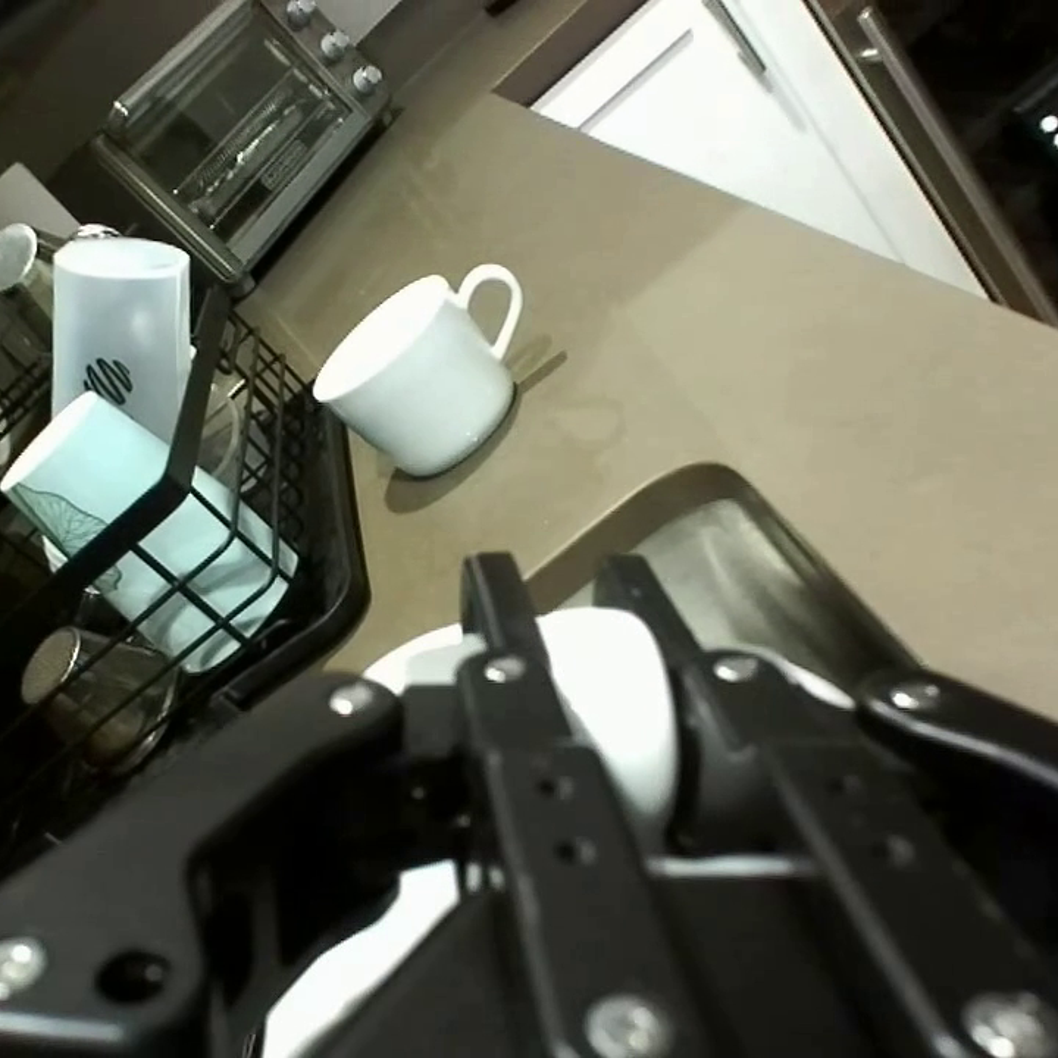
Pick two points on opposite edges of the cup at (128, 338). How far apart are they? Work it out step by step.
True span ≈ 6.9 cm
Opposite edges: (53, 337), (187, 340)
Apparent span = √((187 − 53)² + (340 − 337)²) = 134 px
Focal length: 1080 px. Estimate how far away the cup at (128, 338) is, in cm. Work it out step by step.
Distance = focal length × true span ÷ apparent span = 1080 × 6.9 ÷ 134 = 55.6 cm
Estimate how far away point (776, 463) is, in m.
0.379
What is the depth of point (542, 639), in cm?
14.0
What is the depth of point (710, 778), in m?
0.118
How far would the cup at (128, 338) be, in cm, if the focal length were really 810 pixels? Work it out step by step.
Distance = focal length × true span ÷ apparent span = 810 × 6.9 ÷ 134 = 41.7 cm
